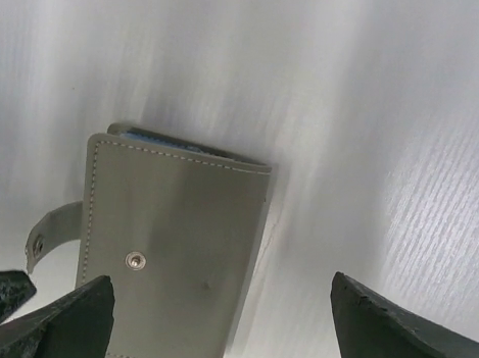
Q: How far apart are the fingertips and the card holder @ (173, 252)? Use m. Answer in JSON.
A: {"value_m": 0.04}
